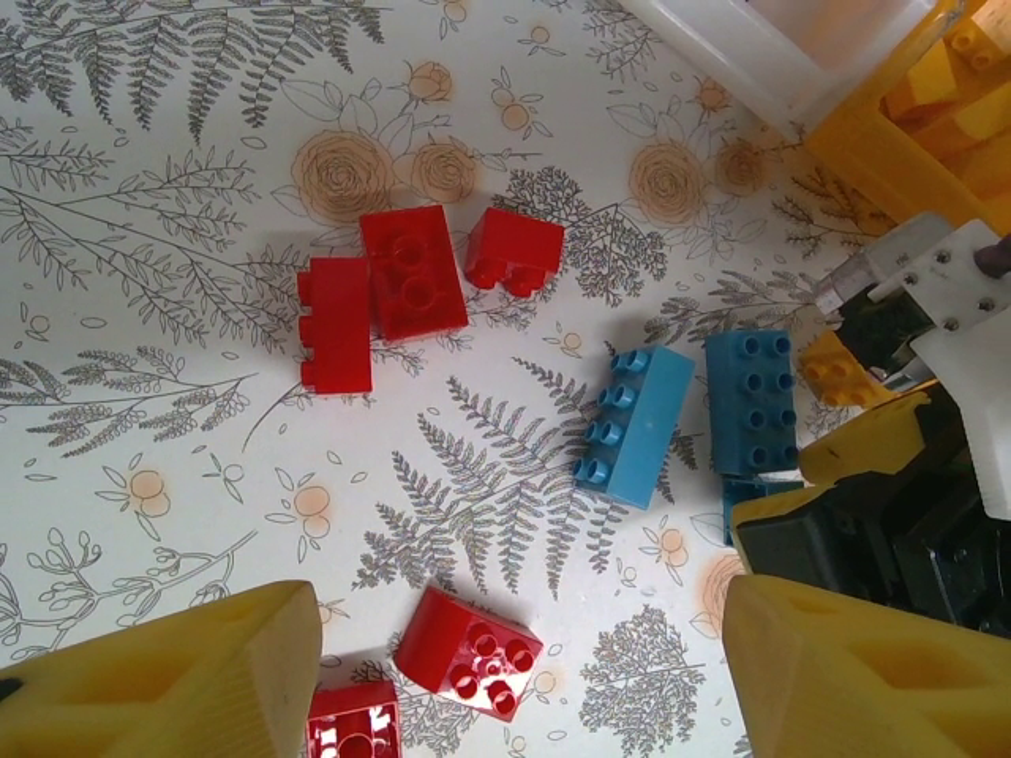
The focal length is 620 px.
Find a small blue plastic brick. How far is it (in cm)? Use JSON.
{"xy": [629, 435], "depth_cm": 23.9}
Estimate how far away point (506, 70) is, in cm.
27.2
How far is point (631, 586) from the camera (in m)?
0.269
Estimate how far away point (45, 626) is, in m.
0.209
